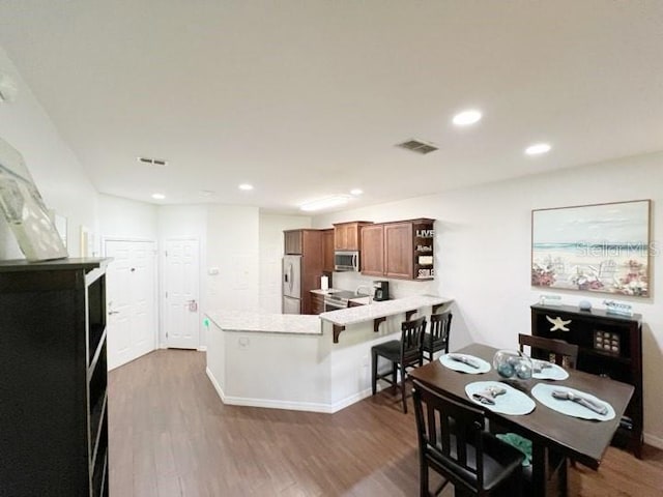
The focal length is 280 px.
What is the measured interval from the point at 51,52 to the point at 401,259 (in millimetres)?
4202

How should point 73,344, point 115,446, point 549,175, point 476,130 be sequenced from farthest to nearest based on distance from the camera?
point 549,175, point 115,446, point 476,130, point 73,344

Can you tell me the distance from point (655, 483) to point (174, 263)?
6.49 m

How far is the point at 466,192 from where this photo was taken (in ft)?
13.3

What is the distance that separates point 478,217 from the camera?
3.93 meters

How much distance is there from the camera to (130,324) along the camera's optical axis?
4.78 metres

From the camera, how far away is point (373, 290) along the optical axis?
17.7 ft

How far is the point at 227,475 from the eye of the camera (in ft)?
7.45

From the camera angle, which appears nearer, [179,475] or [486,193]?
[179,475]

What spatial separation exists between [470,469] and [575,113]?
228 centimetres

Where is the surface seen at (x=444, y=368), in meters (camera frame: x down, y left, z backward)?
(1.02, -0.96, -2.42)

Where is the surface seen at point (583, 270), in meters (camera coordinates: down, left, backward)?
(0.23, -2.66, -2.99)

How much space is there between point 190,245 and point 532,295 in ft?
17.9

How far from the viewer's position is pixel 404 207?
4949mm

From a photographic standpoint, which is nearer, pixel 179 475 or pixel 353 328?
pixel 179 475

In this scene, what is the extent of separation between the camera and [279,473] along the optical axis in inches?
90.0

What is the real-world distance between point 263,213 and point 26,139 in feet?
16.9

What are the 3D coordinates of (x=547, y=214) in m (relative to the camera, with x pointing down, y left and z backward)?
(-0.38, -2.46, -3.24)

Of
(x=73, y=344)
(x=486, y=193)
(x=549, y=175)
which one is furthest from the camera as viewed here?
(x=486, y=193)

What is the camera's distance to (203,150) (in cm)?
247

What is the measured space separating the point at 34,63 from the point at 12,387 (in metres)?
1.43

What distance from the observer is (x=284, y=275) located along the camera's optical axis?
6.94 metres

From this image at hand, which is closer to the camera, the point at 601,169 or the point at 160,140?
the point at 160,140
